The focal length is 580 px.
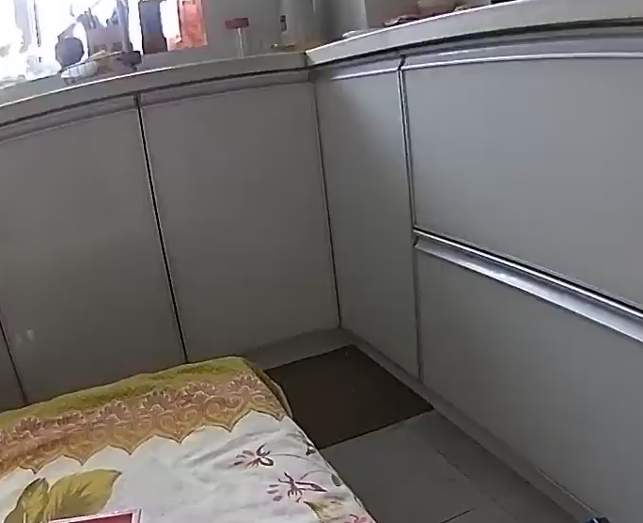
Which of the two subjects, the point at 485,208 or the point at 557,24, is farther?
the point at 485,208

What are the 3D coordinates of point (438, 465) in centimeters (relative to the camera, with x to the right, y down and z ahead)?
(22.0, 37.6, 102.1)

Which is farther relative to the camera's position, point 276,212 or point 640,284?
point 276,212

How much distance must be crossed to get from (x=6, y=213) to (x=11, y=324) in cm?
24.4

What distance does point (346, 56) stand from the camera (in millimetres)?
1116

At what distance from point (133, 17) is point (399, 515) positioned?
5.156 feet

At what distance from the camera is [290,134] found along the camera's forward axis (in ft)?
4.370

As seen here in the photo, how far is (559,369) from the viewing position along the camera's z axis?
75.5 centimetres

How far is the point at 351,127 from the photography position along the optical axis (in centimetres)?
120.7

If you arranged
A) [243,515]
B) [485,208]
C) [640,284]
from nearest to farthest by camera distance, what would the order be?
[243,515] → [640,284] → [485,208]

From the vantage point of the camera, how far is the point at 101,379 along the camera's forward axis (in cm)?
126.8

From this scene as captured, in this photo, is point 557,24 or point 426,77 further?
point 426,77

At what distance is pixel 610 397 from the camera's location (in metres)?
0.666

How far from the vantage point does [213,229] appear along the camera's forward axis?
1309 mm

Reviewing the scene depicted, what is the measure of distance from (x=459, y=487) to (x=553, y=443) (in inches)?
9.15

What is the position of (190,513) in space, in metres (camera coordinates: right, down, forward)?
(-0.130, 0.239, 0.513)

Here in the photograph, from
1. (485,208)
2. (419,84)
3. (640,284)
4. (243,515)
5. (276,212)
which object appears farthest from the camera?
(276,212)

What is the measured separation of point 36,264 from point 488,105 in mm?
951

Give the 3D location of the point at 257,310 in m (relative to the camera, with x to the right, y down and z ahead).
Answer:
(-0.156, 0.118, 1.398)

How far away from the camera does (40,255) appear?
3.798ft

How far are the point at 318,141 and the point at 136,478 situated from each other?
962mm

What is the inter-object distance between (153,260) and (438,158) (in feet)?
2.204

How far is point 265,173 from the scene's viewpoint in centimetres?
133.0
